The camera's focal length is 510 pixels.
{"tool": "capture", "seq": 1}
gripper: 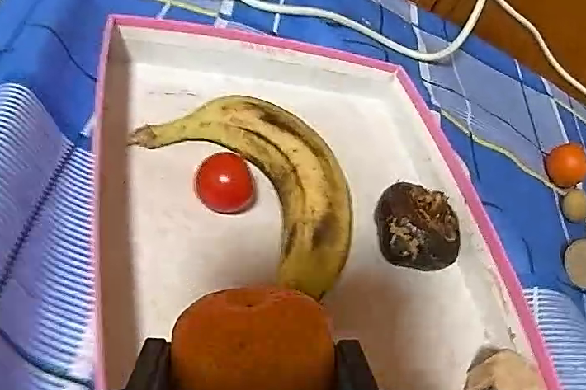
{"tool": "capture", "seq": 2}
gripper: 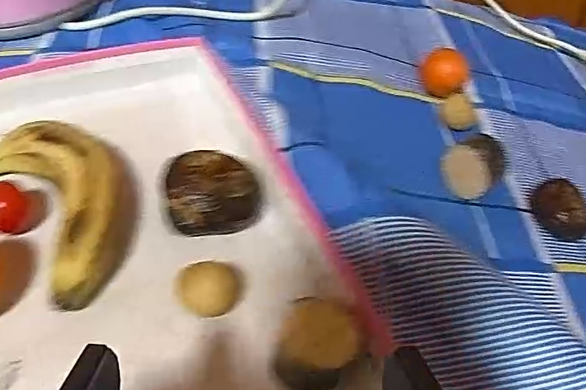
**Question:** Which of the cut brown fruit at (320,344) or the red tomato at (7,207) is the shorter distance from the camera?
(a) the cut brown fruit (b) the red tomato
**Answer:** a

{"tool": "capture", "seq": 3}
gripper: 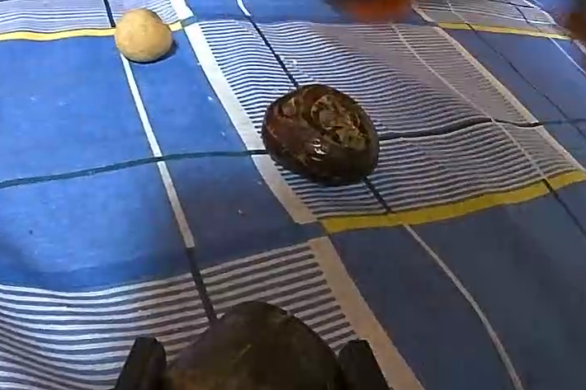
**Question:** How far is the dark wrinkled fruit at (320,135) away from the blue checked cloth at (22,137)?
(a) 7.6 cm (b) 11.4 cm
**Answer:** b

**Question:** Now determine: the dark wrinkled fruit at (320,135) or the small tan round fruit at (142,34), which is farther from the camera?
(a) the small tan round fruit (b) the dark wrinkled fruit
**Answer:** a

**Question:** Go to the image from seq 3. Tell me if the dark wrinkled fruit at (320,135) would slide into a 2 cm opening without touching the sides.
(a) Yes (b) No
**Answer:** b

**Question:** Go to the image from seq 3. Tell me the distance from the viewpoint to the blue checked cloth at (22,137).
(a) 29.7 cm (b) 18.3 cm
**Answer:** b

